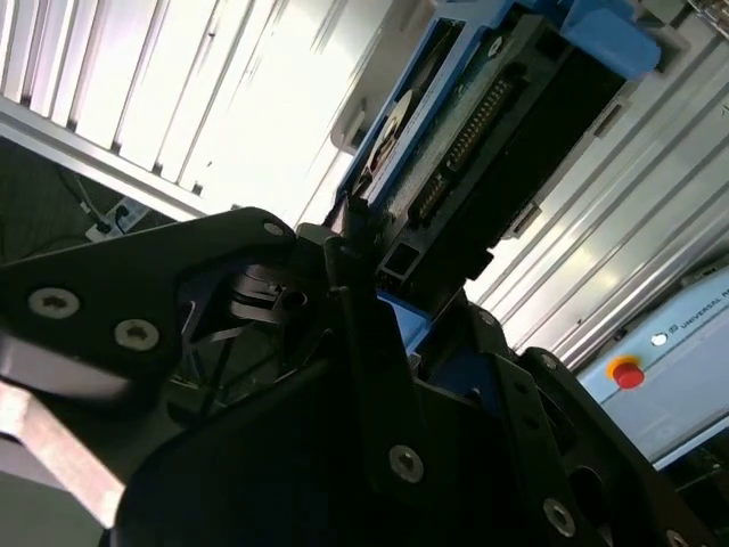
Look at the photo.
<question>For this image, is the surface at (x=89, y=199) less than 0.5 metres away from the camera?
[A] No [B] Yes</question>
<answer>A</answer>
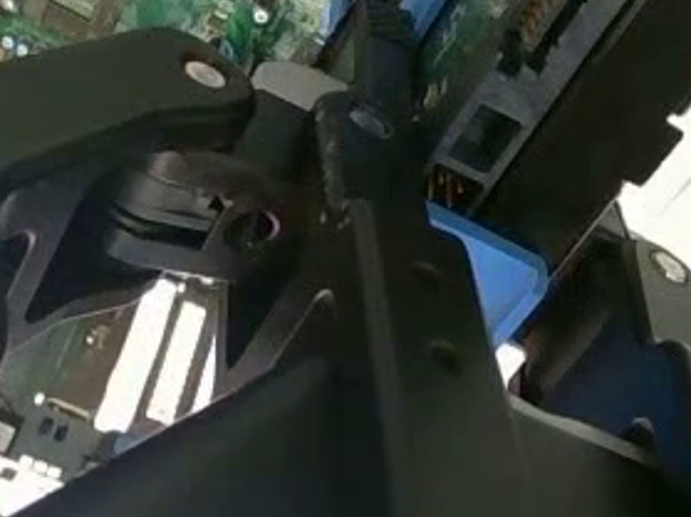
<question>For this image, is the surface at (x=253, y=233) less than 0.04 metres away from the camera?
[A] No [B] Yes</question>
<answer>A</answer>
